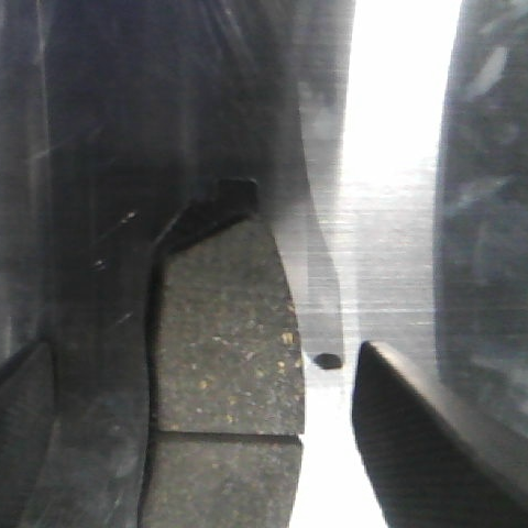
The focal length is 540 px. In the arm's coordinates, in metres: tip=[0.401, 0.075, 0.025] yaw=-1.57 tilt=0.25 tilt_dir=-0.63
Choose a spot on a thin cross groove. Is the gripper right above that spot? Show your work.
Thin cross groove: pixel (228, 437)
Spot straight below the gripper: (197, 369)
Error right in the image ≈ 0.008 m
Error up in the image ≈ -0.017 m
Image right, in the arm's axes = (cos(yaw), sin(yaw)) = (cos(-1.57), sin(-1.57)) = (0.001, -1.000)
Image up, in the arm's axes = (-sin(yaw), cos(yaw)) = (1.000, 0.001)
Move = error right × image right + error up × image up = 0.008 × (0.001, -1.000) + (-0.017) × (1.000, 0.001) = (-0.017, -0.008) m
New position = tip + move = (0.401, 0.075) + (-0.017, -0.008) = (0.384, 0.067) m
Length of the move = √((-0.017)² + (-0.008)²) = 0.019 m
Lined up (within 0.02 m)? 0.019 < 0.02, so yes
